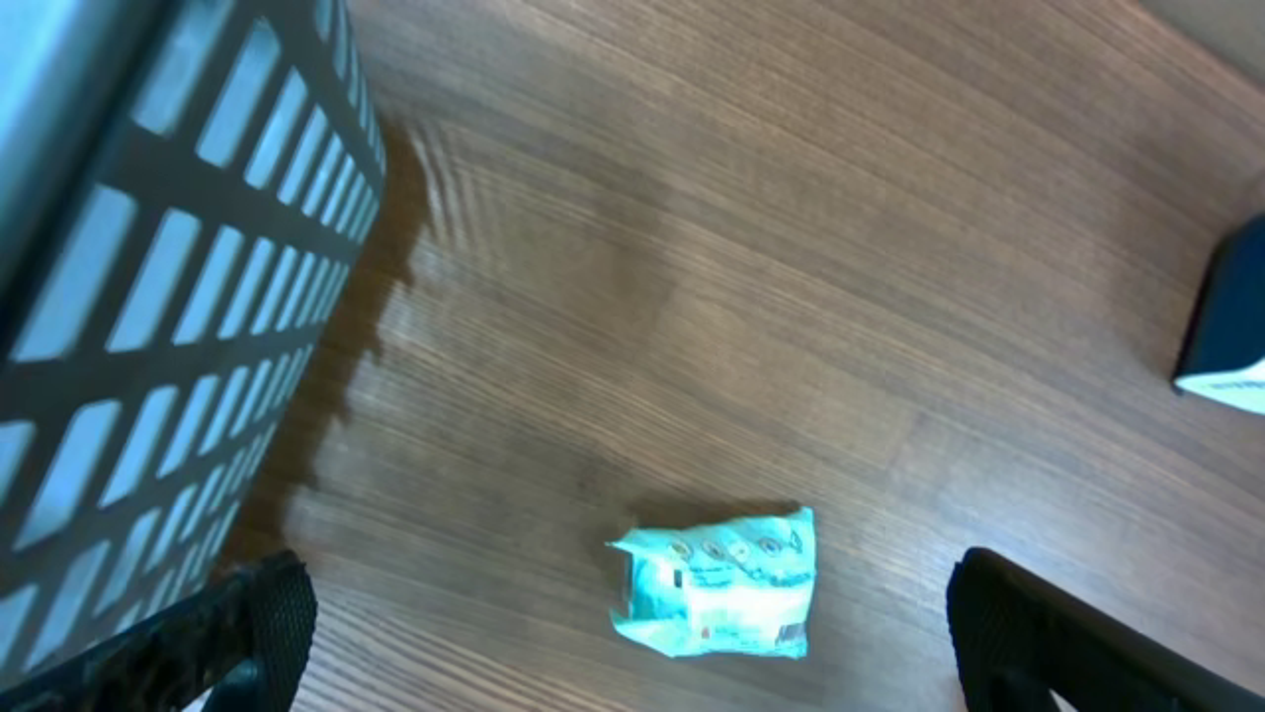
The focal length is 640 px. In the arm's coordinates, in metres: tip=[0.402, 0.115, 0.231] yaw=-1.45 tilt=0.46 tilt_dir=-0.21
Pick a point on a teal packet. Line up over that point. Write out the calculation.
Teal packet: pixel (722, 576)
Where the gripper would land: (557, 410)
Gap right in the picture ≈ 0.080 m
Gap up in the picture ≈ -0.078 m
Picture right, in the arm's axes = (cos(yaw), sin(yaw)) = (cos(-1.45), sin(-1.45)) = (0.121, -0.993)
Picture up, in the arm's axes = (-sin(yaw), cos(yaw)) = (0.993, 0.121)
Move = gap right × picture right + gap up × picture up = 0.080 × (0.121, -0.993) + (-0.078) × (0.993, 0.121) = (-0.068, -0.089) m
Target = tip + move = (0.402, 0.115) + (-0.068, -0.089) = (0.334, 0.026) m
Distance to move = √((-0.068)² + (-0.089)²) = 0.112 m
Lined up to begin with (within 0.02 m)? 0.112 ≥ 0.02, so no
